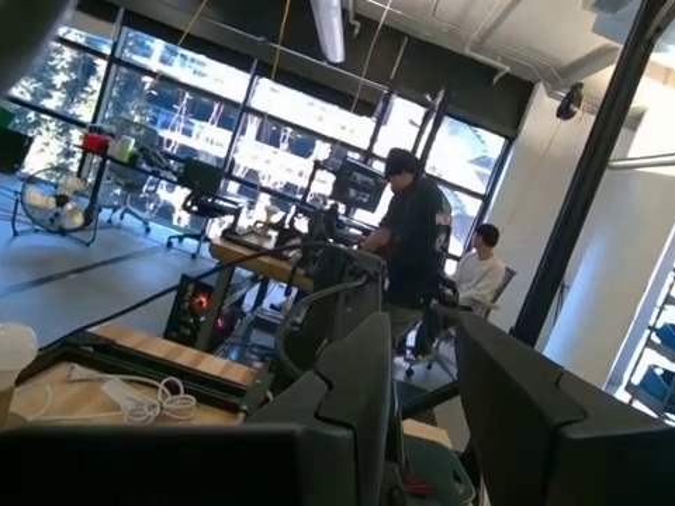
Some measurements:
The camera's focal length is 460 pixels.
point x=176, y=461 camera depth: 0.04 m
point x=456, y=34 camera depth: 4.25 m
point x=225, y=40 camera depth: 4.69 m
